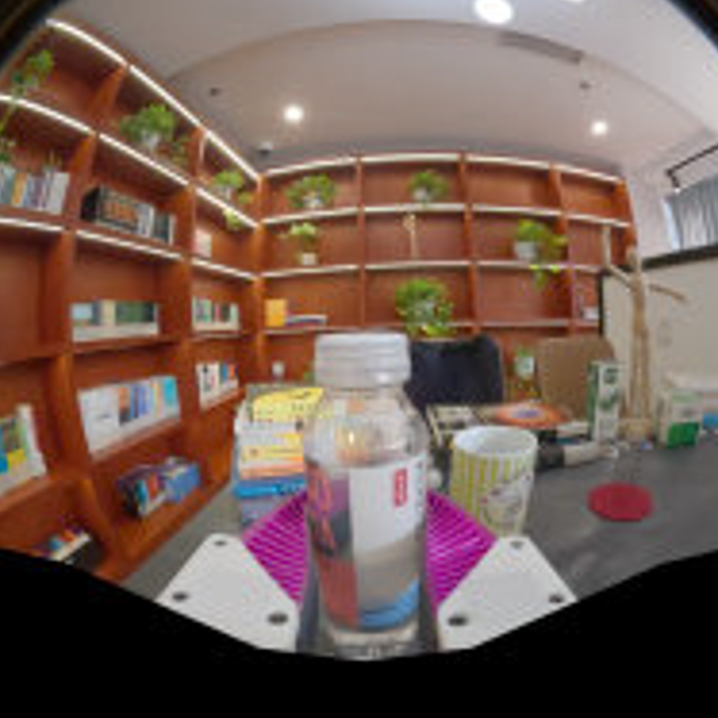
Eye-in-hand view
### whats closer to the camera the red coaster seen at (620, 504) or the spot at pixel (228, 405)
I'd say the red coaster seen at (620, 504).

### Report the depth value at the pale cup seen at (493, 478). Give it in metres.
Maybe 0.238 m.

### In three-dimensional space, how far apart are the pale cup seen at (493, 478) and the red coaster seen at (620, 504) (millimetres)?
Close to 185 mm.

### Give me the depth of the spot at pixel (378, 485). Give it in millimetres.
Estimated at 107 mm.

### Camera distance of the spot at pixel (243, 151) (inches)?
Roughly 87.0 in from the viewpoint.

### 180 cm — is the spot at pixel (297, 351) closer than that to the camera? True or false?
False

